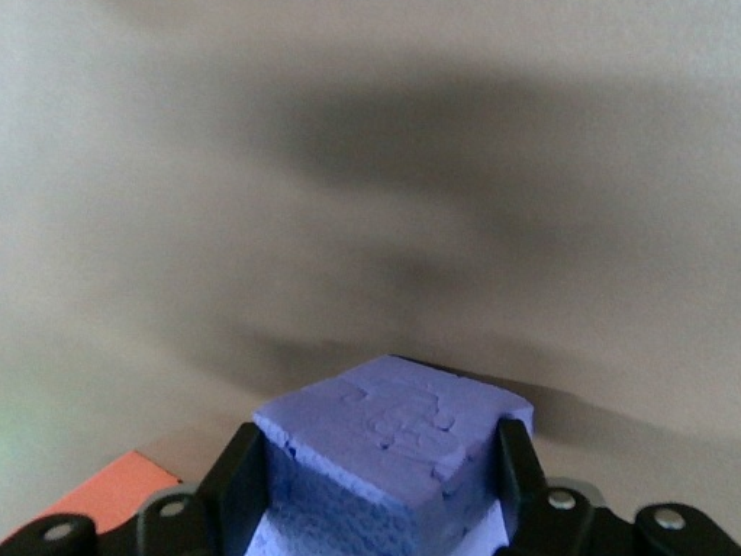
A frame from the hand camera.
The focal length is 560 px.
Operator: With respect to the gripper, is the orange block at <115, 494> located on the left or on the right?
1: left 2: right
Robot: 1: left
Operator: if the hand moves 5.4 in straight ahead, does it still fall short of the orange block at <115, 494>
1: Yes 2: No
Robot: 2: No
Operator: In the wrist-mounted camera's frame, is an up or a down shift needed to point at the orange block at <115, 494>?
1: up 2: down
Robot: 2: down
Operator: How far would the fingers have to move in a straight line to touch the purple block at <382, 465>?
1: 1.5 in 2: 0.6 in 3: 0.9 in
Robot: 1: 1.5 in
